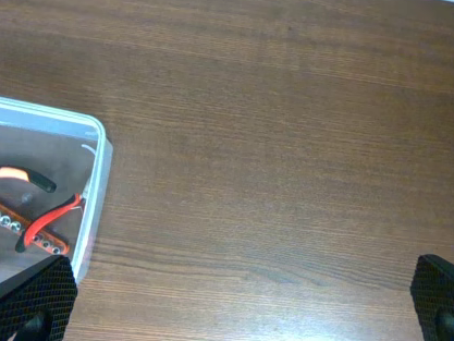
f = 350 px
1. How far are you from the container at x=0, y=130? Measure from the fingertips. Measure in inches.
The Euclidean distance from the gripper fingertips to the container at x=0, y=130 is 16.9 in.
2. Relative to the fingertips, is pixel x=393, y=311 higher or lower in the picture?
Pixel x=393, y=311 is lower in the picture.
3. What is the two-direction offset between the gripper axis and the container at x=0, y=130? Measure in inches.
To line the gripper up with the container at x=0, y=130 in its own frame, it should move 11.2 in left and 3.4 in down.
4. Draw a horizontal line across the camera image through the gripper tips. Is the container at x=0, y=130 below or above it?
In the camera image, the container at x=0, y=130 is above the gripper tips.
